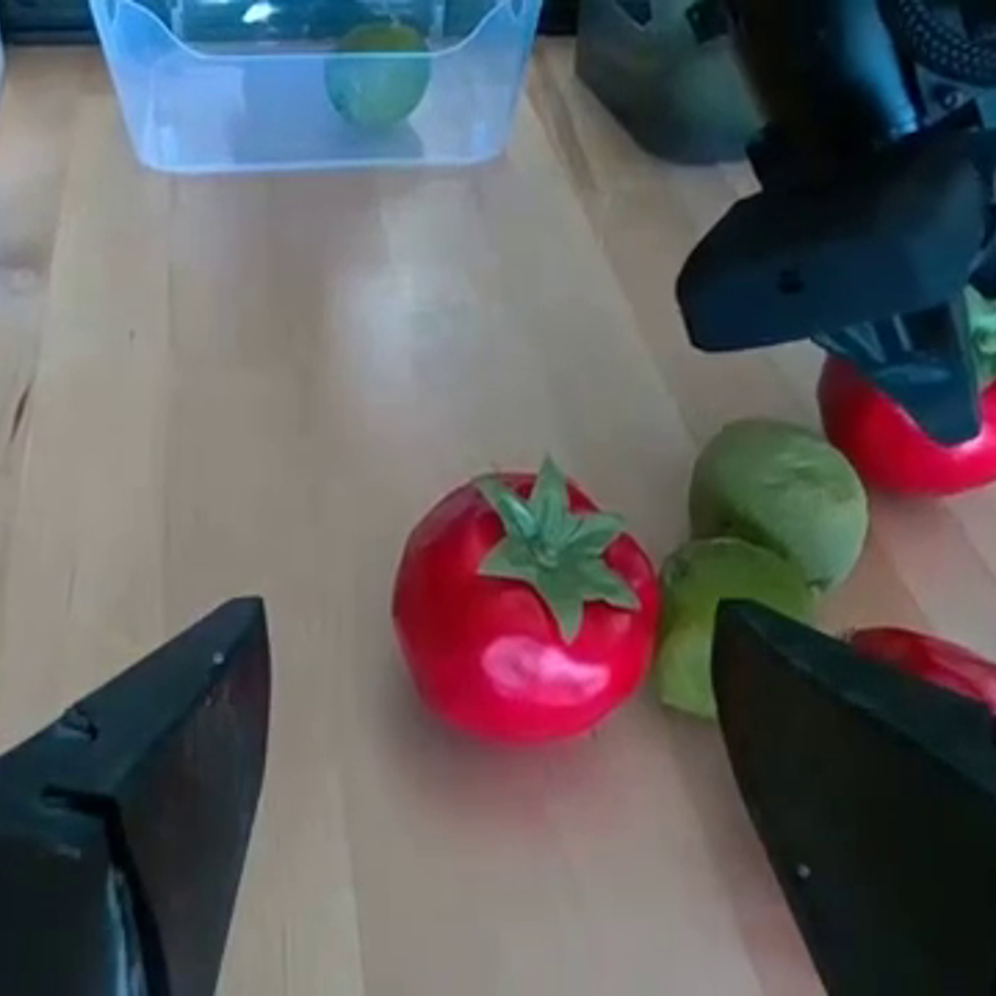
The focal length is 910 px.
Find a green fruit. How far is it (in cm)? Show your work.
Pixel: (778, 496)
Edges: (699, 461), (868, 531)
Apparent span = sqrt((868 - 699)^2 + (531 - 461)^2) = 183 px
Physical span: about 5.2 cm
Depth = focal length * physical span / apparent span = 910 * 5.2 / 183 = 25.9 cm
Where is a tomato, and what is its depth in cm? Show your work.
Pixel: (527, 582)
Edges: (437, 507), (605, 713)
Apparent span = sqrt((605 - 437)^2 + (713 - 507)^2) = 266 px
Physical span: about 6.4 cm
Depth = focal length * physical span / apparent span = 910 * 6.4 / 266 = 21.9 cm
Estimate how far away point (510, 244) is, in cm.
39.8
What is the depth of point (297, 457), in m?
0.312
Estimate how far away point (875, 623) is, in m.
0.281
